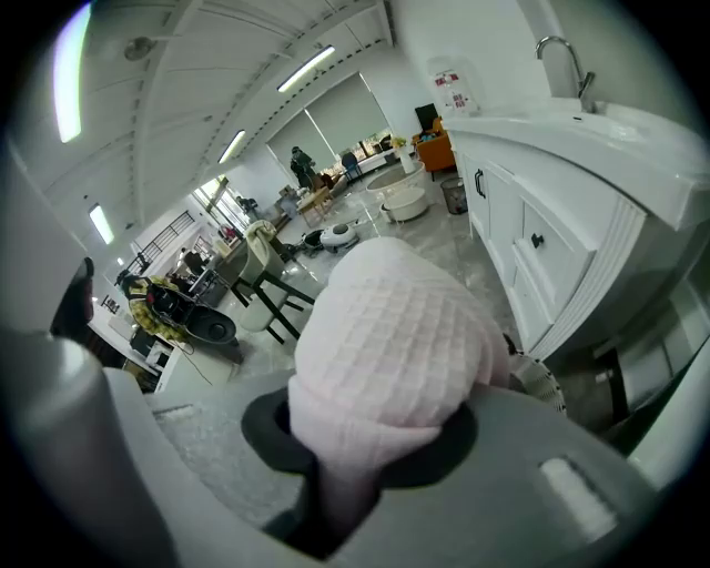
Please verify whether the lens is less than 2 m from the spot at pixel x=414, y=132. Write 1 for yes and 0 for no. 0
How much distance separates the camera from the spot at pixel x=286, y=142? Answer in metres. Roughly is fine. 4.15 m
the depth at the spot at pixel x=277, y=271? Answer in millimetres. 915 mm
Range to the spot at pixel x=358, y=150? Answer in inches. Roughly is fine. 166 in
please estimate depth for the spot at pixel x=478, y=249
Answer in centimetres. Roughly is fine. 101 cm
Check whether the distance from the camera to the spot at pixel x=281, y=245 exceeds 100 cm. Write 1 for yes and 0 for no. 1
